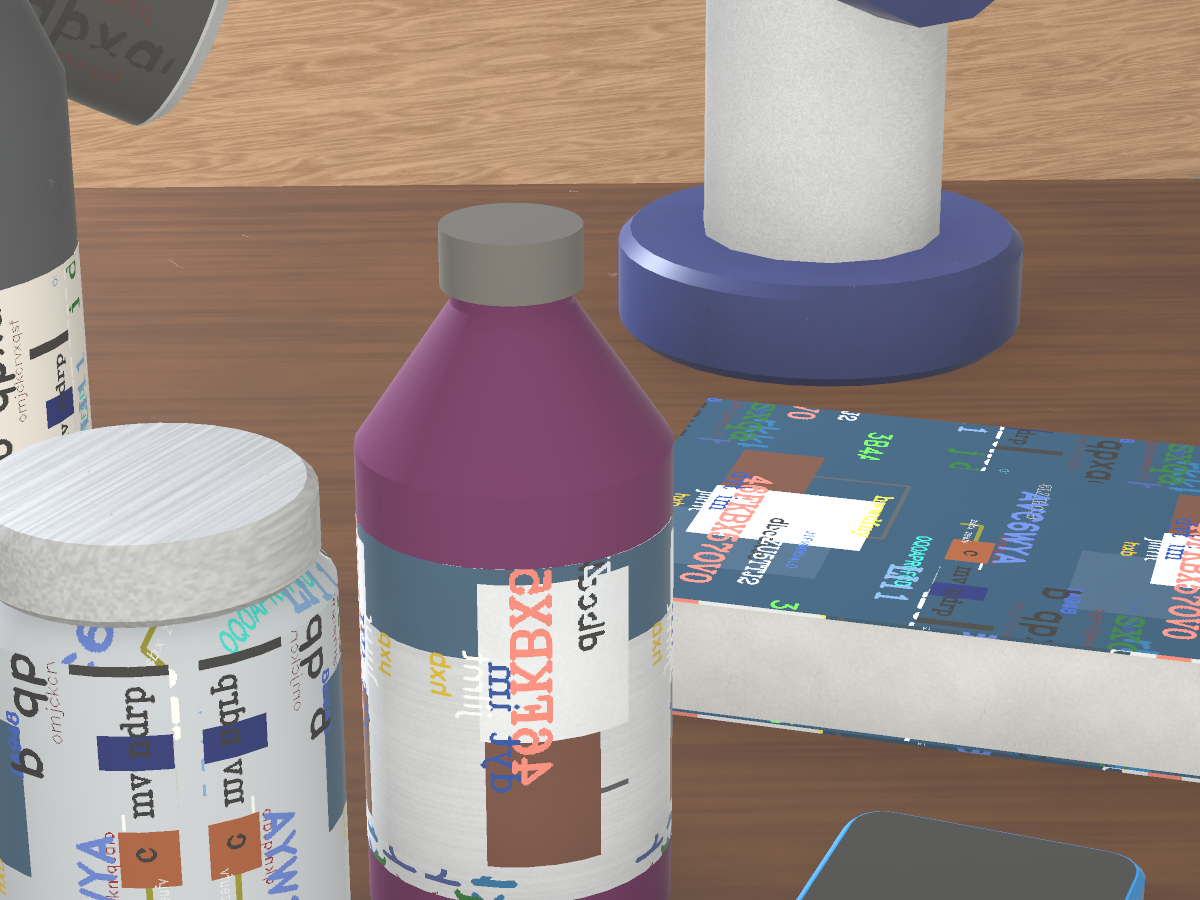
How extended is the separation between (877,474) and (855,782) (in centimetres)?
12.4

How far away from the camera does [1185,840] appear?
2.184ft

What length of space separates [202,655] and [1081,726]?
28.7 centimetres

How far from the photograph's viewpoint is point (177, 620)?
47.9 centimetres

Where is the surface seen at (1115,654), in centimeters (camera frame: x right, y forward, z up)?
(12.4, 68.8, -4.9)

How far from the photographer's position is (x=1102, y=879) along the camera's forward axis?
24.91 inches

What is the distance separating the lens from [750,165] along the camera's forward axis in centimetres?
96.2

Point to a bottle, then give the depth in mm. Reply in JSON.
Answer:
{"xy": [516, 589], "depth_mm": 583}

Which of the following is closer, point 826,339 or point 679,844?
point 679,844

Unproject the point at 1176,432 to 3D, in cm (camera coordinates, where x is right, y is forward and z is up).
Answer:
(18.3, 91.2, 0.6)

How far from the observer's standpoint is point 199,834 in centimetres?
49.0

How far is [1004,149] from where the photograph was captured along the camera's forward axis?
427.0 cm

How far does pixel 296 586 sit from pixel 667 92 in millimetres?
3552

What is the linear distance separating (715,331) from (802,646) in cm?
25.8

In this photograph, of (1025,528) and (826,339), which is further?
(826,339)

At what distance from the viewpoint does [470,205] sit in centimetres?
115.0

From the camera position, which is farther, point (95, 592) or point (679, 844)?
point (679, 844)

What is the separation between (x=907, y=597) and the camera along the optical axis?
715 millimetres
